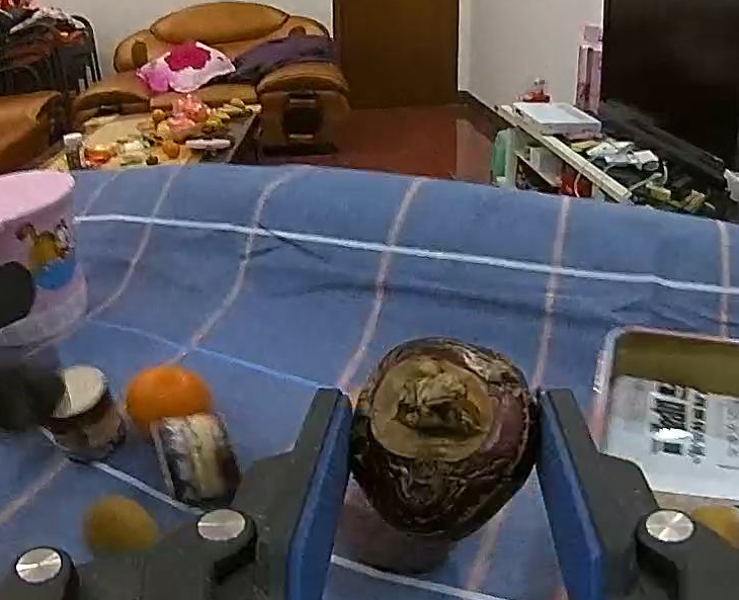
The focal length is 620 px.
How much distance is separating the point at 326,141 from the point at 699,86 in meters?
2.227

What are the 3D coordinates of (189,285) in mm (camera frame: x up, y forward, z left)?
(8, 379, 113)

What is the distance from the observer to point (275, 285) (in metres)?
0.360

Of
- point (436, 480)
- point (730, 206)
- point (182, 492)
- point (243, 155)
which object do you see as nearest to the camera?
point (436, 480)

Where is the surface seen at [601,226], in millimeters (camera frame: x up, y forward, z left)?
(38, 313, -123)

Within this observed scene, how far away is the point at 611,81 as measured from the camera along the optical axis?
1.880m

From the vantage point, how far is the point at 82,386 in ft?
0.830

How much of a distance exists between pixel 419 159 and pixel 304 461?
330.7 centimetres

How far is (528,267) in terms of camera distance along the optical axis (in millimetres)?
313

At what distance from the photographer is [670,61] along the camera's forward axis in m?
1.527

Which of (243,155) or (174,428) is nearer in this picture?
(174,428)

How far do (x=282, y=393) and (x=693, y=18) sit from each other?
1608 millimetres

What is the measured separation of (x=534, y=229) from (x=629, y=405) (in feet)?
0.366

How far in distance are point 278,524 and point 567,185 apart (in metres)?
1.981

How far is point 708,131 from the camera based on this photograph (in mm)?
1420

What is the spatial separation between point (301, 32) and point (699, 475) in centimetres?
380.6

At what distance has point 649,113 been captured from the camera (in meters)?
1.696

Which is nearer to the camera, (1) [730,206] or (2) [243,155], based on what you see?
(1) [730,206]

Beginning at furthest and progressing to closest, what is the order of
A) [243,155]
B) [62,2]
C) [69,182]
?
1. [62,2]
2. [243,155]
3. [69,182]

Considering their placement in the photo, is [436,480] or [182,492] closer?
[436,480]

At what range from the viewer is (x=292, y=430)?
0.276 m

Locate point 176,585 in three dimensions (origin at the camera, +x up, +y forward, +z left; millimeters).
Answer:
(-34, 67, 24)

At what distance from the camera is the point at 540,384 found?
0.291 metres
